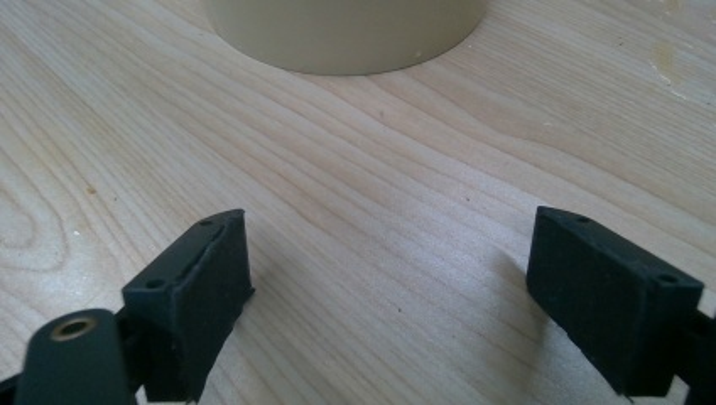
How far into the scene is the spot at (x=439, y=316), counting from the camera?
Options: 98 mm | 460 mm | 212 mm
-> 98 mm
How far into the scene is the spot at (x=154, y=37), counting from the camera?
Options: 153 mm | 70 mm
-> 153 mm
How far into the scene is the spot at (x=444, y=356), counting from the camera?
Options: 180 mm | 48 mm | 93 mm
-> 93 mm
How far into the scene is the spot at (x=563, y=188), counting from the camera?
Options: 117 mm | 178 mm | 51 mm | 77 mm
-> 117 mm
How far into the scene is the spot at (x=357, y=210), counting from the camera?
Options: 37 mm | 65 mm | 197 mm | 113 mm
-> 113 mm
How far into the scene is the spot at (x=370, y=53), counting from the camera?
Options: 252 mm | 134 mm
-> 134 mm
